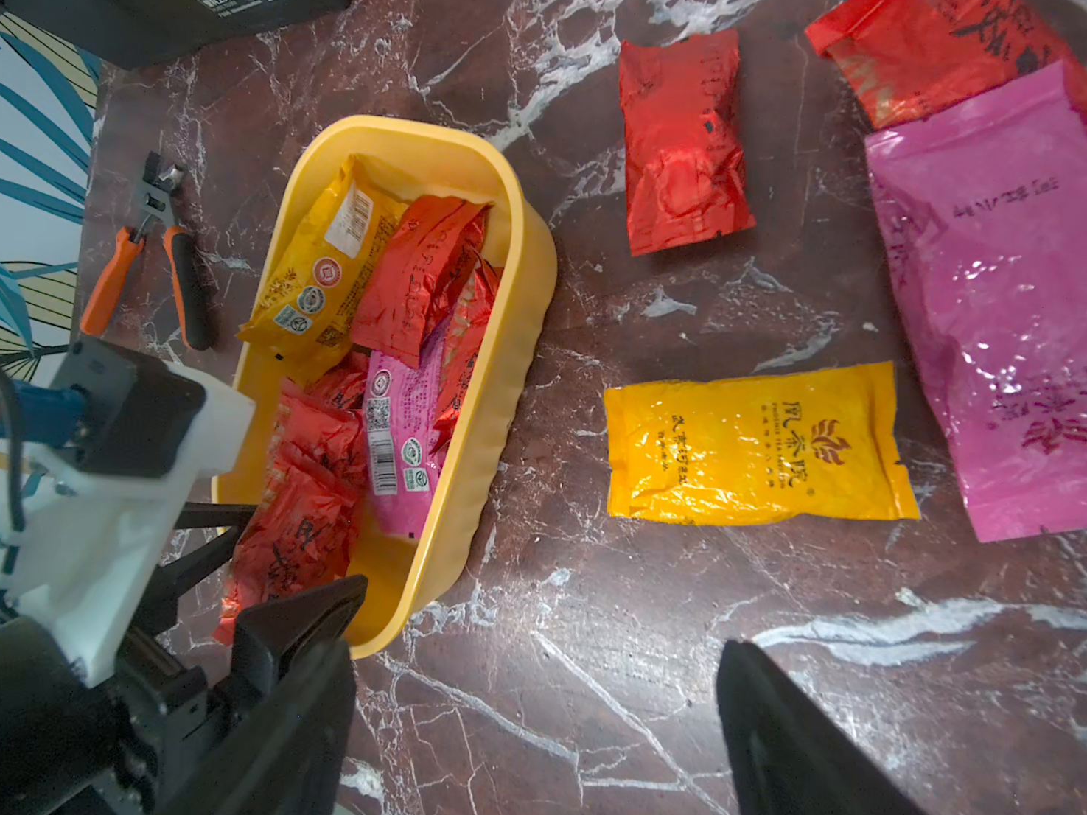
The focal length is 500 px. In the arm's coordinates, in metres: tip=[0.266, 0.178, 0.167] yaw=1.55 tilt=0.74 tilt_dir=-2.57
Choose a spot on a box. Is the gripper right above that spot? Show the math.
Box: pixel (510, 376)
Going straight down, the gripper lands at: (686, 541)
Offset right in the image: about -0.078 m
Offset up in the image: about 0.073 m
Image right, in the arm's axes = (cos(yaw), sin(yaw)) = (cos(1.55), sin(1.55)) = (0.021, 1.000)
Image up, in the arm's axes = (-sin(yaw), cos(yaw)) = (-1.000, 0.021)
Move = offset right * image right + offset up * image up = -0.078 * (0.021, 1.000) + 0.073 * (-1.000, 0.021) = (-0.075, -0.076) m
New position = tip + move = (0.266, 0.178) + (-0.075, -0.076) = (0.191, 0.102) m
Distance to move = sqrt((-0.075)^2 + (-0.076)^2) = 0.107 m
Lined up (within 0.02 m)? 0.107 >= 0.02, so no
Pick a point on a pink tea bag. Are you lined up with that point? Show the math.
Pink tea bag: pixel (1015, 315)
Going straight down, the gripper lands at: (686, 541)
Offset right in the image: about 0.111 m
Offset up in the image: about 0.079 m
Image right, in the arm's axes = (cos(yaw), sin(yaw)) = (cos(1.55), sin(1.55)) = (0.021, 1.000)
Image up, in the arm's axes = (-sin(yaw), cos(yaw)) = (-1.000, 0.021)
Move = offset right * image right + offset up * image up = 0.111 * (0.021, 1.000) + 0.079 * (-1.000, 0.021) = (-0.077, 0.113) m
New position = tip + move = (0.266, 0.178) + (-0.077, 0.113) = (0.189, 0.291) m
Distance to move = sqrt((-0.077)^2 + 0.113^2) = 0.137 m
Lined up (within 0.02 m)? 0.137 >= 0.02, so no
